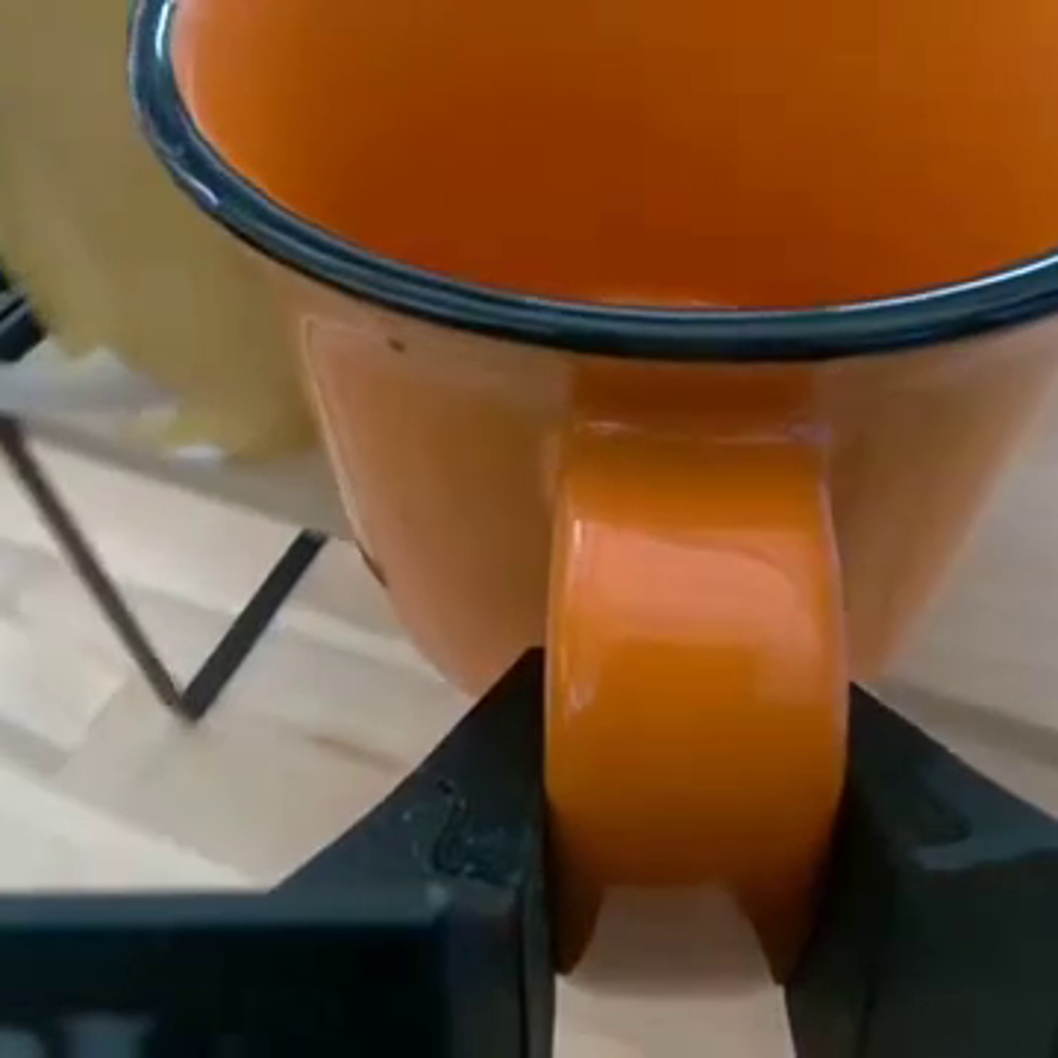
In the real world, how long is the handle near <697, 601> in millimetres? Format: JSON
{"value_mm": 39}
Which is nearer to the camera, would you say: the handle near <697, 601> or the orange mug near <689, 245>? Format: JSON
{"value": "handle"}
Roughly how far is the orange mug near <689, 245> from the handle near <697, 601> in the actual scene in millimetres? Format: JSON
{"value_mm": 102}
